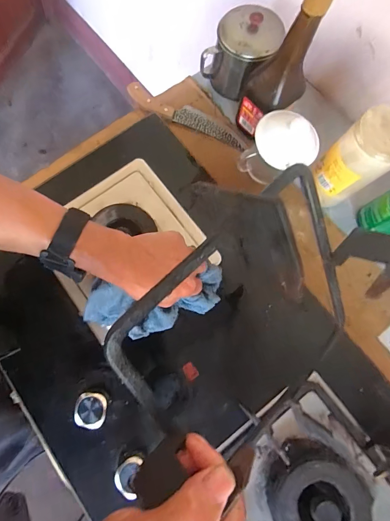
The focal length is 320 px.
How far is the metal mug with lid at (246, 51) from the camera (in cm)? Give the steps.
Opposite edges: (271, 9), (211, 86)
True size ~ 18.1 cm
Size in the image = sqrt((271 - 211)**2 + (86 - 9)**2) = 98 px
Distance from the camera = focal length * true size / size in the image = 320 * 18.1 / 98 = 59.1 cm
